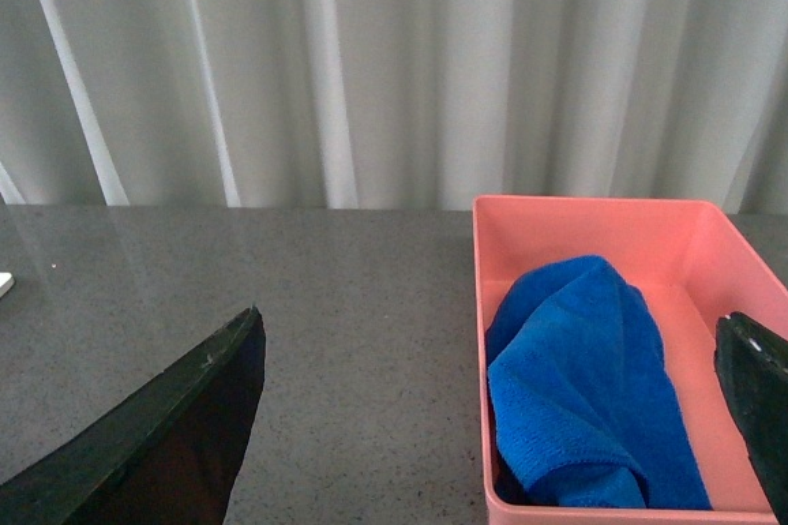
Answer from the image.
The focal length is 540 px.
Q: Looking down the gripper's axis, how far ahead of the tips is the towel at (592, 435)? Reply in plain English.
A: The approach depth from the fingertips to the towel at (592, 435) is about 5.0 in.
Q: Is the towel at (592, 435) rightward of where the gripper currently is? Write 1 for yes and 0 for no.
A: 1
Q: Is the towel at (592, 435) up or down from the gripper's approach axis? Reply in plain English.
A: In the gripper's frame, the vertical direction toward the towel at (592, 435) is down.
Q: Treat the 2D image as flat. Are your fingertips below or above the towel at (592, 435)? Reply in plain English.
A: The fingertips appear above the towel at (592, 435) in the 2D image.
